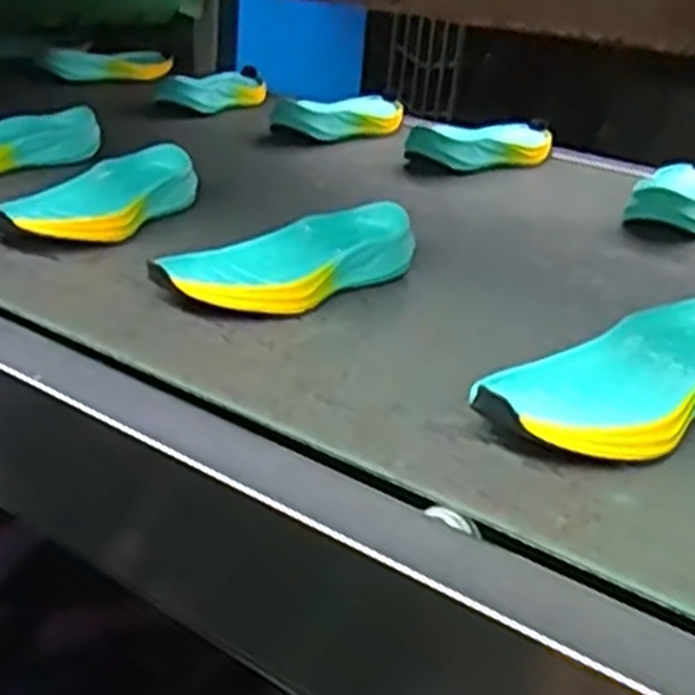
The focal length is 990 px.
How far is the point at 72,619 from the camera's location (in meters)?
0.995

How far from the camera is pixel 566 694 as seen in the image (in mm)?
686

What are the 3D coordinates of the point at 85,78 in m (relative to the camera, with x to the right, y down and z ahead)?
(-0.373, -0.383, 1.397)

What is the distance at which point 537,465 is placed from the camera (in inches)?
19.20

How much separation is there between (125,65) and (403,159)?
0.568 m

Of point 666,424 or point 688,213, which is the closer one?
point 666,424

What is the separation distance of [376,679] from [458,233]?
1.227 feet

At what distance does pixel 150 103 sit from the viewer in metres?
1.206

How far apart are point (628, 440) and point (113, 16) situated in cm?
109.0

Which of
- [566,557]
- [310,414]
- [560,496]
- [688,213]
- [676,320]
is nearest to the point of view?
[566,557]

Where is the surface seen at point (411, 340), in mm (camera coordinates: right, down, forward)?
(40, -4, 619)

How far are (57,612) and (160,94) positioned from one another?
24.51 inches

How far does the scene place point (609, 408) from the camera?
52.7 cm

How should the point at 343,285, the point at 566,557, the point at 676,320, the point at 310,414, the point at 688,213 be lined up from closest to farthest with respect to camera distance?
the point at 566,557
the point at 310,414
the point at 676,320
the point at 343,285
the point at 688,213

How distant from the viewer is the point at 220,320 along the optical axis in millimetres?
626

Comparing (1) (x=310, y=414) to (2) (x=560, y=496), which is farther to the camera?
(1) (x=310, y=414)

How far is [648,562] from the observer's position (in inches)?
16.32

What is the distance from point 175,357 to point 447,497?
0.199m

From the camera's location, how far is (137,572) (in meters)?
0.720

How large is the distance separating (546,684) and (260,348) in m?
0.319

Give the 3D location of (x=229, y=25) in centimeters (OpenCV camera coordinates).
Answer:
(-17.0, -46.3, 141.7)

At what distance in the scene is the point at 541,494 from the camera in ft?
1.515

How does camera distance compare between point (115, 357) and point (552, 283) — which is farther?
point (552, 283)
